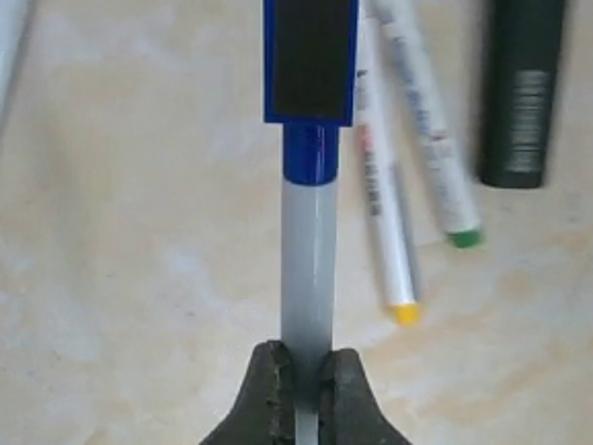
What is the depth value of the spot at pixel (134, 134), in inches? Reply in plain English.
Maybe 9.9 inches.
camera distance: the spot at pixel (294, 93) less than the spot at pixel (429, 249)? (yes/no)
Yes
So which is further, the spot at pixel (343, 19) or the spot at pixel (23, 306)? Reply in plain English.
The spot at pixel (23, 306).
